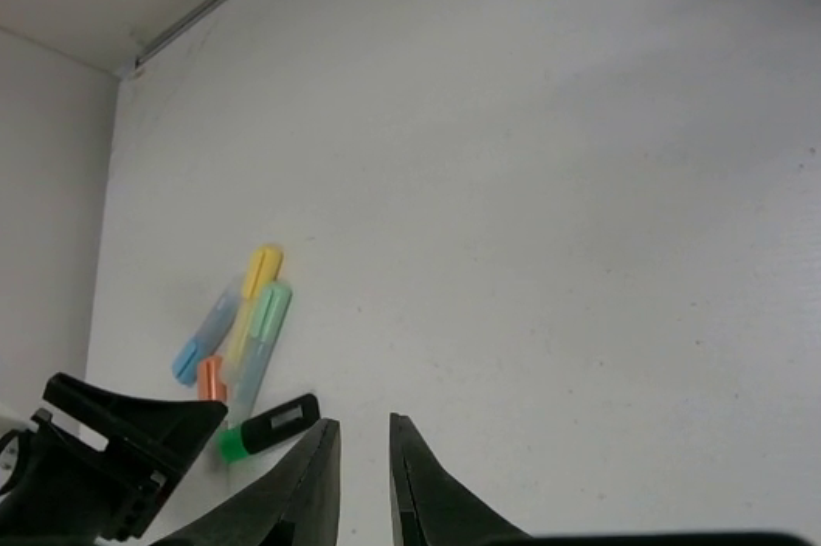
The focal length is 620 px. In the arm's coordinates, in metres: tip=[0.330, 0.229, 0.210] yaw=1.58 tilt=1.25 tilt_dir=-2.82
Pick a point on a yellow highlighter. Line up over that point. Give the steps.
Yellow highlighter: at (267, 259)
Going straight down, the gripper lands at: (649, 465)
Error right in the picture ≈ -0.263 m
Error up in the picture ≈ 0.170 m
Picture right, in the arm's axes = (cos(yaw), sin(yaw)) = (cos(1.58), sin(1.58)) = (-0.009, 1.000)
Picture up, in the arm's axes = (-sin(yaw), cos(yaw)) = (-1.000, -0.009)
Move = error right × picture right + error up × picture up = -0.263 × (-0.009, 1.000) + 0.170 × (-1.000, -0.009) = (-0.168, -0.265) m
Goal = tip + move = (0.330, 0.229) + (-0.168, -0.265) = (0.162, -0.036) m
Length of the move = √((-0.168)² + (-0.265)²) = 0.314 m
Already lined up (within 0.02 m)? 0.314 ≥ 0.02, so no
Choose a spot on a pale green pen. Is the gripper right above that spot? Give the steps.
Pale green pen: at (275, 298)
Going straight down, the gripper lands at: (649, 465)
Error right in the picture ≈ -0.255 m
Error up in the picture ≈ 0.137 m
Picture right, in the arm's axes = (cos(yaw), sin(yaw)) = (cos(1.58), sin(1.58)) = (-0.009, 1.000)
Picture up, in the arm's axes = (-sin(yaw), cos(yaw)) = (-1.000, -0.009)
Move = error right × picture right + error up × picture up = -0.255 × (-0.009, 1.000) + 0.137 × (-1.000, -0.009) = (-0.135, -0.256) m
Goal = tip + move = (0.330, 0.229) + (-0.135, -0.256) = (0.195, -0.027) m
Length of the move = √((-0.135)² + (-0.256)²) = 0.289 m
Lined up (within 0.02 m)? 0.289 ≥ 0.02, so no
